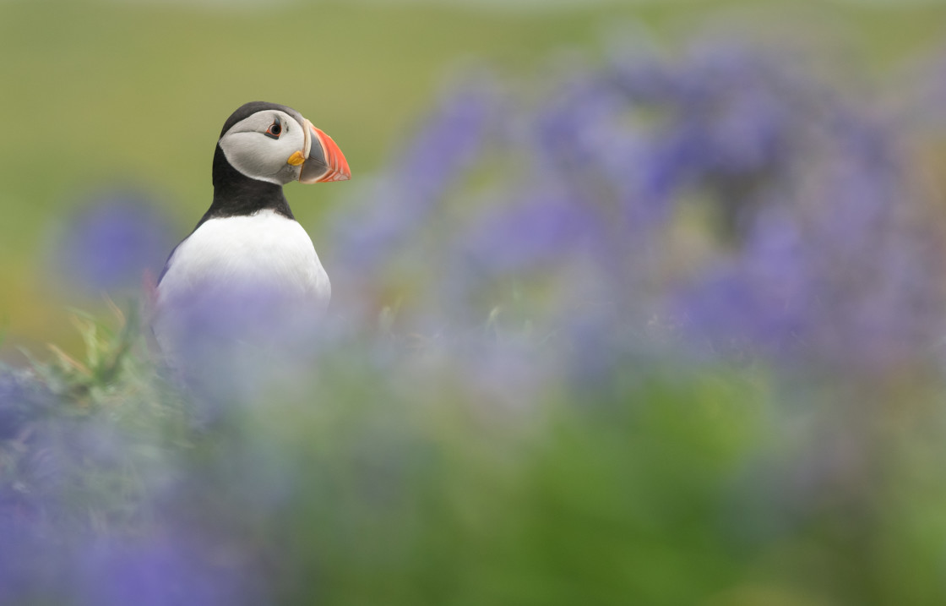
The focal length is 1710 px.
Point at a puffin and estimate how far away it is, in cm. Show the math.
Pixel: (251, 236)
Edges: (171, 357), (298, 112)
Apparent span = √((298 - 171)² + (357 - 112)²) = 276 px
Real span ≈ 16.5 cm
Distance from the camera = focal length × real span / apparent span = 1710 × 16.5 / 276 = 102.2 cm
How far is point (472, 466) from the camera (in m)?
0.700
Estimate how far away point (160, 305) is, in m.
1.019
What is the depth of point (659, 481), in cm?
69.5
